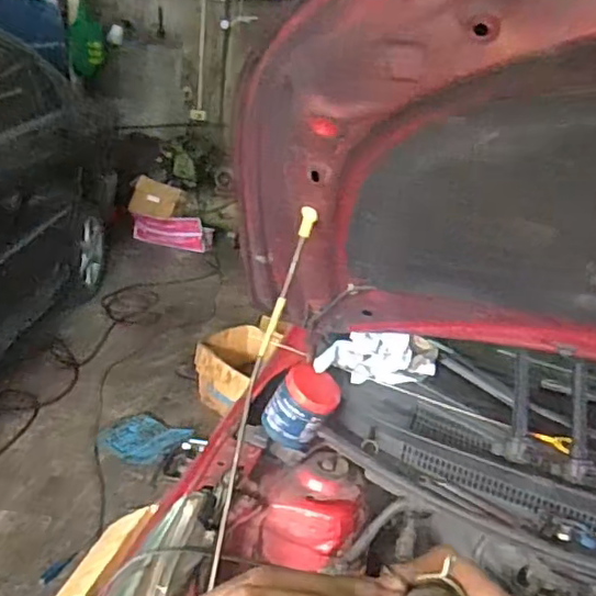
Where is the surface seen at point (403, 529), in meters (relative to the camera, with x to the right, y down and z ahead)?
(0.188, 0.413, 1.143)

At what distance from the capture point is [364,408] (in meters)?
1.099

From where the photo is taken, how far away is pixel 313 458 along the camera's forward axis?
1.097 meters

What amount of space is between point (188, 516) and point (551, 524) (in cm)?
52.0

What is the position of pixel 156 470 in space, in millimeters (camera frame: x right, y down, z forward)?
(-581, 707, 2631)

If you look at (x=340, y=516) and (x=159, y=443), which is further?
(x=159, y=443)

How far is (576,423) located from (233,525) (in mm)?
544

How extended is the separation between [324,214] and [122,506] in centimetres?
205.9

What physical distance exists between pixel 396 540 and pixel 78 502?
1719mm

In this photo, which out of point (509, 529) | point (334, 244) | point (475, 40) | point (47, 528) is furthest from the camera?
point (47, 528)

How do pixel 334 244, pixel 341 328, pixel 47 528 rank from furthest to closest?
pixel 47 528, pixel 341 328, pixel 334 244

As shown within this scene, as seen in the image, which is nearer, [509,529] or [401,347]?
[509,529]

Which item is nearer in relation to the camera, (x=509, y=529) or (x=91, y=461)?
(x=509, y=529)

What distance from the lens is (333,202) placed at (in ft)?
2.607

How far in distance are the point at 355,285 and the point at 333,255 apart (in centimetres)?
13.4

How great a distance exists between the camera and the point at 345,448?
103.5 centimetres

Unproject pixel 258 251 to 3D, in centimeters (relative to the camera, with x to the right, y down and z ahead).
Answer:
(-5.9, -6.9, 96.6)

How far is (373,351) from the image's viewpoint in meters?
1.104

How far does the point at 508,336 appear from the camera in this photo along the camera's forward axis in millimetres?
981

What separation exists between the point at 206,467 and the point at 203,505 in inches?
3.53

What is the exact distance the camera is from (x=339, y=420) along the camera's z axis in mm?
1068

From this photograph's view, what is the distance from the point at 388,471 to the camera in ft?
3.358

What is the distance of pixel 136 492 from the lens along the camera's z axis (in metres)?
2.559
